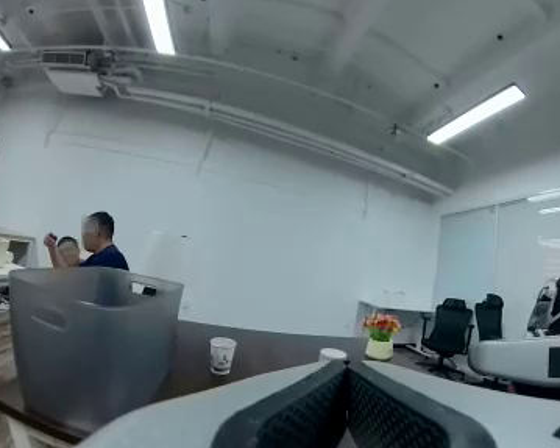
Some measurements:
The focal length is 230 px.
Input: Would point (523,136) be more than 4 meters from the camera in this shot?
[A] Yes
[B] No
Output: B
